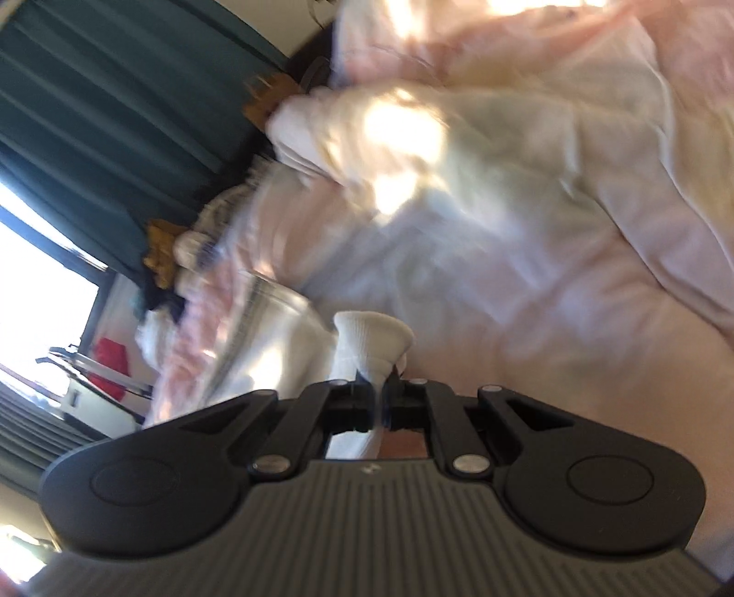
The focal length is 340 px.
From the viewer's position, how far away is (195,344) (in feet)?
1.941

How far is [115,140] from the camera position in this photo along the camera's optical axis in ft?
3.784

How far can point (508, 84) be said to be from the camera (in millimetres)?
319

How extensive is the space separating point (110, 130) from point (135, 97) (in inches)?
7.73

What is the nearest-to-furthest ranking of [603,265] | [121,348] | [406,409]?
[406,409], [603,265], [121,348]

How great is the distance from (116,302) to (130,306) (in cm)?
8.7

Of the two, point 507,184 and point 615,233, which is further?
point 507,184

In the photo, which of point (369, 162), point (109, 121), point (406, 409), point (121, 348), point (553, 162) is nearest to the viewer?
point (406, 409)

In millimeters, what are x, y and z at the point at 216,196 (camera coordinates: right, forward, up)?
(-643, 1255, 375)

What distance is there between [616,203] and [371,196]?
11.28 inches

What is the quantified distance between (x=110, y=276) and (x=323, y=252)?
5.408ft

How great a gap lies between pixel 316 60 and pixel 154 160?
2.903 ft

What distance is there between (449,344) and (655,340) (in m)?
0.154

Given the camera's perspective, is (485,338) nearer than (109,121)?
Yes

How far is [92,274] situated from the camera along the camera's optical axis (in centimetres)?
138.1

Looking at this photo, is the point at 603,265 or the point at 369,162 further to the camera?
the point at 369,162

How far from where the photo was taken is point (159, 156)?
4.291 ft

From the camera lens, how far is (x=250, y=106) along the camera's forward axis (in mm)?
1303

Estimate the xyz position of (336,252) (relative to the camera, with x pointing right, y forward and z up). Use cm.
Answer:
(-4.7, 42.9, 4.6)

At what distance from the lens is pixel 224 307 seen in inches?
22.37

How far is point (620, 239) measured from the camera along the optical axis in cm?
17.7

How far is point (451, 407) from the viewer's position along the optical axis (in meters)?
0.080

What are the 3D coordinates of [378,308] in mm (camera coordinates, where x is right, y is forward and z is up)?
(4, 331, -19)
